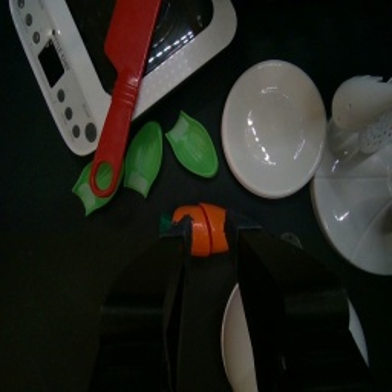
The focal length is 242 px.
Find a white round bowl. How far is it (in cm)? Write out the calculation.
Position in the image: (276, 126)
Endpoints: (221, 129), (325, 129)
Span in the image = 325 - 221 = 104 px
Actual span ≈ 9.5 cm
Distance from the camera = focal length × actual span / span in the image = 242 × 9.5 / 104 = 22.1 cm
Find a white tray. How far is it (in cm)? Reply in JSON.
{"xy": [82, 77], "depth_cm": 22.7}
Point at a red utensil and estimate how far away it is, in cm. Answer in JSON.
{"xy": [118, 89], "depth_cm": 21.5}
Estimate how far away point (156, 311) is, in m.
0.07
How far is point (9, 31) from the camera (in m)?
0.27
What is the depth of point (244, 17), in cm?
24.5
